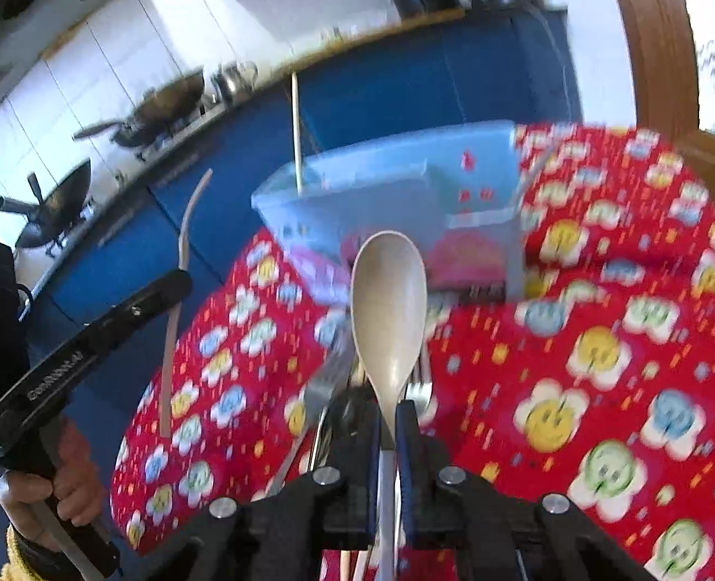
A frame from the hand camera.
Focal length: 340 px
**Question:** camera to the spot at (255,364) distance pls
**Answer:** 0.287 meters

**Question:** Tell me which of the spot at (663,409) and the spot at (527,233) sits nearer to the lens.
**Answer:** The spot at (663,409)

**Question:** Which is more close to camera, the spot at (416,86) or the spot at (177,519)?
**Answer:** The spot at (177,519)

